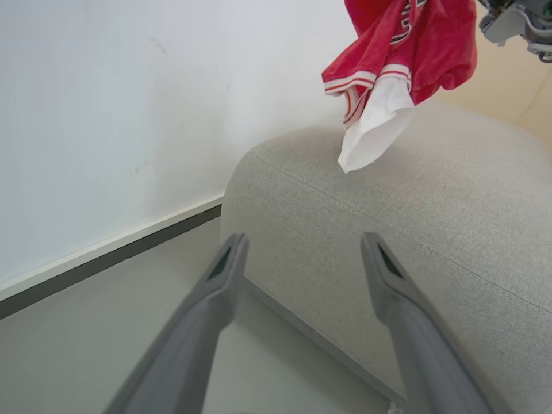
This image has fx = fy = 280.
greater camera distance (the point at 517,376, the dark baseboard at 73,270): The dark baseboard at 73,270.
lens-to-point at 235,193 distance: 48 cm.
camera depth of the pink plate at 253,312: No pink plate in view.
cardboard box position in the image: Not in the image.
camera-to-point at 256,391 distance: 46 cm.
